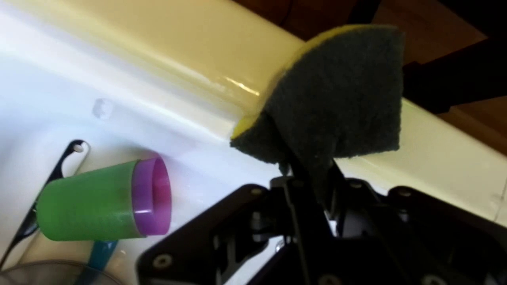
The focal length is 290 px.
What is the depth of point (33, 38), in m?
0.167
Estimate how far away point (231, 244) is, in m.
0.104
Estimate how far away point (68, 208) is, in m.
0.251
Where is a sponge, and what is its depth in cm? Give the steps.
Position in the image: (328, 118)
Opposite edges: (314, 177), (318, 35)
Apparent size = √((318 − 314)² + (177 − 35)²) = 142 px
Actual size ≈ 6.3 cm
Distance from the camera = focal length × actual size / apparent size = 290 × 6.3 / 142 = 12.9 cm
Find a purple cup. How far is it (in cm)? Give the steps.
Position in the image: (150, 177)
Opposite edges: (149, 159), (153, 234)
Apparent size = √((153 − 149)² + (234 − 159)²) = 75 px
Actual size ≈ 6.9 cm
Distance from the camera = focal length × actual size / apparent size = 290 × 6.9 / 75 = 26.7 cm
